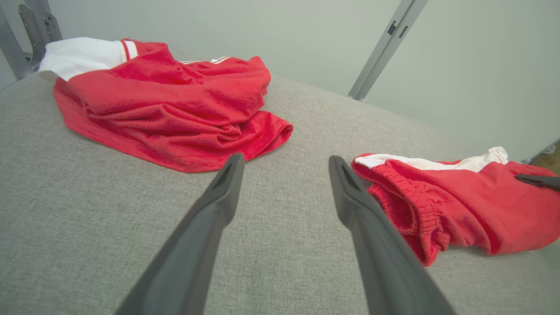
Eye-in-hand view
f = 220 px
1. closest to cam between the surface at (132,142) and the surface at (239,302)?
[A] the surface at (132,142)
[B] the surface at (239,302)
[B] the surface at (239,302)
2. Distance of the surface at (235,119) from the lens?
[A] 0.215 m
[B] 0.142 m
[A] 0.215 m
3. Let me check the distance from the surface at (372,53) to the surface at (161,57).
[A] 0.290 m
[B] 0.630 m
[B] 0.630 m
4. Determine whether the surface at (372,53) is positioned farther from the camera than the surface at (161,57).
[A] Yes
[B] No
[A] Yes
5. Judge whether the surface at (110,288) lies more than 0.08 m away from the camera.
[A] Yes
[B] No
[A] Yes
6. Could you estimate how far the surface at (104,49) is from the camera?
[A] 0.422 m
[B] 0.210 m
[B] 0.210 m
